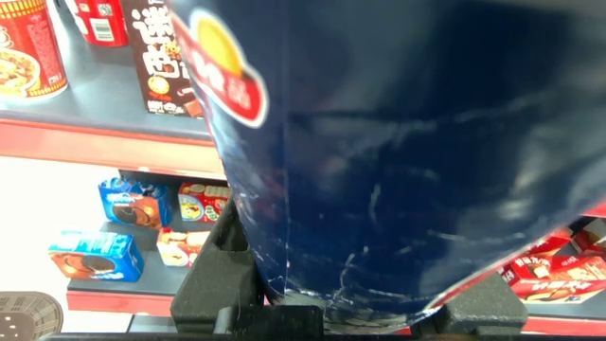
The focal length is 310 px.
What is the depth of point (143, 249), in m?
0.642
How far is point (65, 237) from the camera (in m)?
0.553
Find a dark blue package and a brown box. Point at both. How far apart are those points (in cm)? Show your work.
Dark blue package: at (135, 200), depth ≈ 65.2 cm
Brown box: at (169, 98), depth ≈ 33.5 cm
Offset in the image plane ≈ 24.9 cm
Depth offset = 65.2 - 33.5 = 31.7 cm
Distance = √(offset in the image plane² + depth offset²) = √(24.9² + 31.7²) = 40.3 cm
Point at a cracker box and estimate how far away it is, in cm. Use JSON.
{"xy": [91, 255], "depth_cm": 54.2}
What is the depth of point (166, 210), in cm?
68.3
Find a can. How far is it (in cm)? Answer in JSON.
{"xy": [32, 72], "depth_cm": 31.7}
